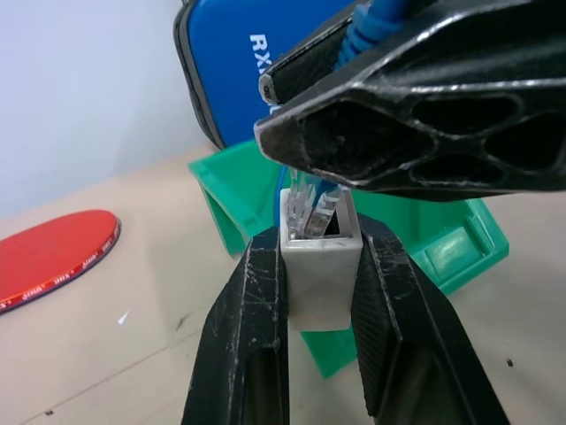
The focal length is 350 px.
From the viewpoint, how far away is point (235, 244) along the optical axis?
0.275 meters

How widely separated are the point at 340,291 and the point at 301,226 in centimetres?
1.8

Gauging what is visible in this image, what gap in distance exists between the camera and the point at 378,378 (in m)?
0.062

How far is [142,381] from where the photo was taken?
0.655 ft

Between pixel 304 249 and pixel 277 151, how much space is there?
2.2cm

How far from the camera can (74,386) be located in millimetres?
209

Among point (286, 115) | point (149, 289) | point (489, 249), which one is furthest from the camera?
point (149, 289)

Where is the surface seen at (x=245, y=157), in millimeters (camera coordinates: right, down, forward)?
(-28, -42, 262)

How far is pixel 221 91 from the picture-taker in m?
0.391

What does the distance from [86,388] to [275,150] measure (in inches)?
8.60

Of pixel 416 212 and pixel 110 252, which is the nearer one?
pixel 416 212

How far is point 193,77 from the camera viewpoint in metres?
0.405

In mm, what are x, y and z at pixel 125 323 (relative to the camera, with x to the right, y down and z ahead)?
(-113, 79, 249)

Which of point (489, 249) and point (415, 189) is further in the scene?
point (489, 249)

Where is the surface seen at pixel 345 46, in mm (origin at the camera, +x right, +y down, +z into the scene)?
(11, -30, 61)

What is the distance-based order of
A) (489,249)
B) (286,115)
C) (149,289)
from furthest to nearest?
(149,289) → (489,249) → (286,115)

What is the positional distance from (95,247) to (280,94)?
32.4 cm

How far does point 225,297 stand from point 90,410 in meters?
0.184

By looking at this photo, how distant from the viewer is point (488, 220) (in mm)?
180

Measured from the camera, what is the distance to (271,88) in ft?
0.246

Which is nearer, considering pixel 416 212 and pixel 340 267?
pixel 340 267

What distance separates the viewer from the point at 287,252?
7.3 centimetres

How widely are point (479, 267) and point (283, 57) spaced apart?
0.154m
